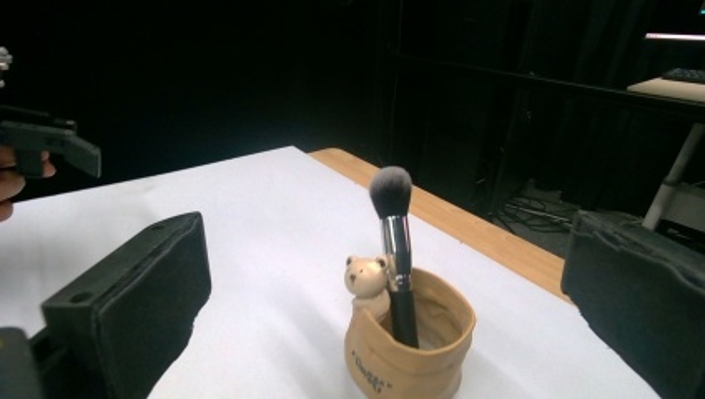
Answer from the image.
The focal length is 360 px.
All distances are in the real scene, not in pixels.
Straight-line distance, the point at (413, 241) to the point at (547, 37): 149.4 cm.
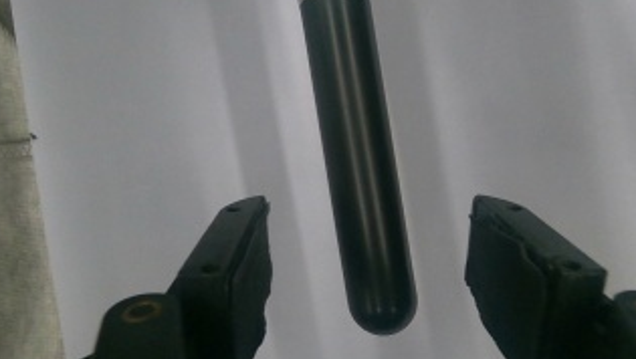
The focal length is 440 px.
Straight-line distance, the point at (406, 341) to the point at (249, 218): 10.9 cm.
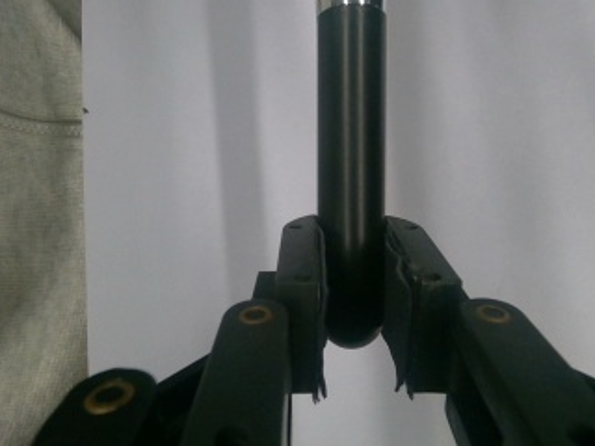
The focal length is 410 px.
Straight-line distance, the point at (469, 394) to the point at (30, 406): 22.0 cm.
